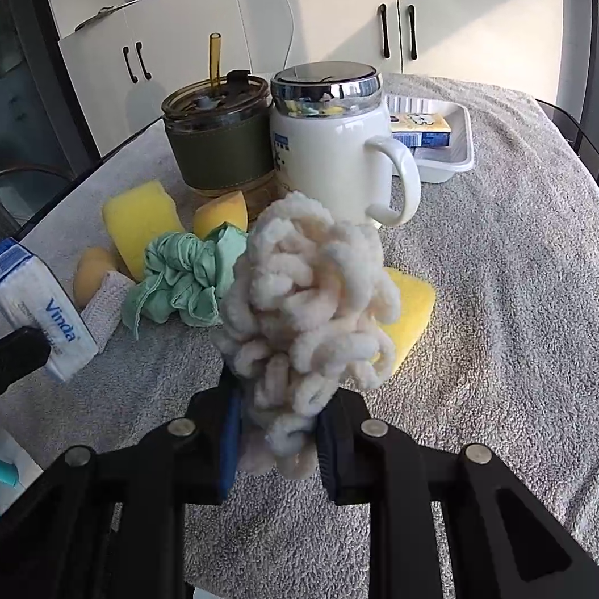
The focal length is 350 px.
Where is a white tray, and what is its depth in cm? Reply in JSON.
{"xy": [439, 166], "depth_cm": 25.8}
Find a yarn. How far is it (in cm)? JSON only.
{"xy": [303, 306], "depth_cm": 8.0}
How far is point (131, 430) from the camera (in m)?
0.173
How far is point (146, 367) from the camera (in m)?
0.204
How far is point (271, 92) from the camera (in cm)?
21.3
